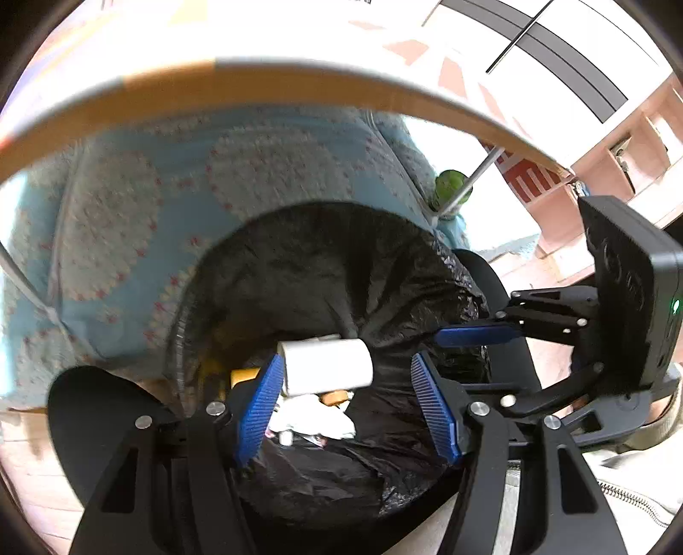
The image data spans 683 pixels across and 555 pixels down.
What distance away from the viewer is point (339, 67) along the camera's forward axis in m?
0.061

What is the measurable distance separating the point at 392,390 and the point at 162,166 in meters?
0.437

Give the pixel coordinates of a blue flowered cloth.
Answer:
(170,192)

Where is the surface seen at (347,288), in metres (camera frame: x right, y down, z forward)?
(-0.001, -0.003, 0.247)

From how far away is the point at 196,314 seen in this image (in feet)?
0.424

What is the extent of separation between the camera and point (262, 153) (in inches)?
13.98

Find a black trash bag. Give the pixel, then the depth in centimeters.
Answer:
(341, 273), 23.0 centimeters

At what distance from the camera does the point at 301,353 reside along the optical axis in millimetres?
253

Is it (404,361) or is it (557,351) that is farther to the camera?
(557,351)

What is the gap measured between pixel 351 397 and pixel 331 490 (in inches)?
5.81

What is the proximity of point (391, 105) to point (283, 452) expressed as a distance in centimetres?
28.3

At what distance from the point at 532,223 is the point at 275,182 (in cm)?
87.9

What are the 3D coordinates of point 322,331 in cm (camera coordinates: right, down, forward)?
(-2.9, 4.4, 28.7)

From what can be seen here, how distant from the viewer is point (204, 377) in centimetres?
14.9

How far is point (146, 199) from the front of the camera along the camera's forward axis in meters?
0.263

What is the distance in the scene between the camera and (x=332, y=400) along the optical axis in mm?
269

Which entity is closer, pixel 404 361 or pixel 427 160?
pixel 404 361

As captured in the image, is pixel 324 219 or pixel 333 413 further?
pixel 333 413

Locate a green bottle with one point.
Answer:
[450,185]

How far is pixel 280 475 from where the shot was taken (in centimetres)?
14.1
